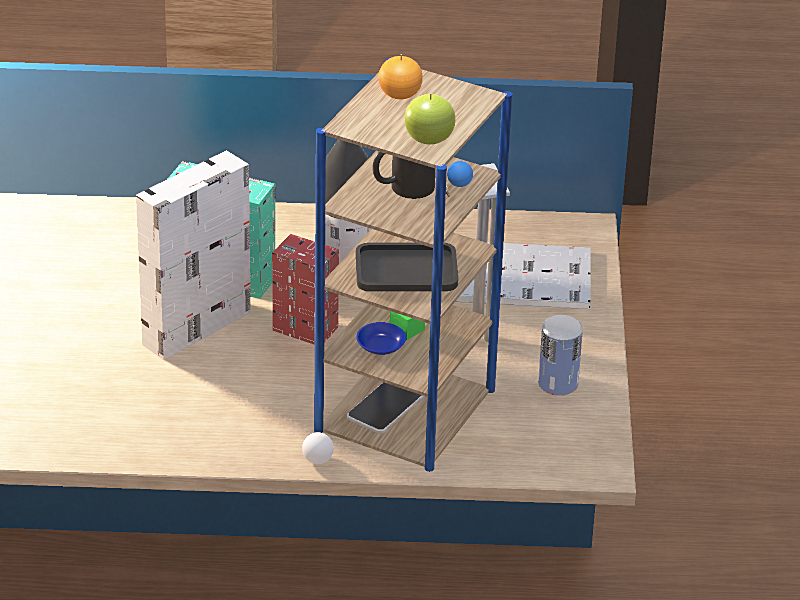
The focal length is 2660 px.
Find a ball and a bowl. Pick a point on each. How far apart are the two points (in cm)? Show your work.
Ball: pixel (460, 174), depth ≈ 403.9 cm
Bowl: pixel (381, 338), depth ≈ 421.5 cm
Difference in the image plane ≈ 27.9 cm
Depth difference = 421.5 - 403.9 = 17.6 cm
Total distance = √(difference in the image plane² + depth difference²) = √(27.9² + 17.6²) = 33.0 cm
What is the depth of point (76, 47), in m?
6.718
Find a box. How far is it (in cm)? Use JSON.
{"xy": [194, 254], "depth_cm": 433.6}
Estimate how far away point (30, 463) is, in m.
4.184
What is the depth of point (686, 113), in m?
6.539
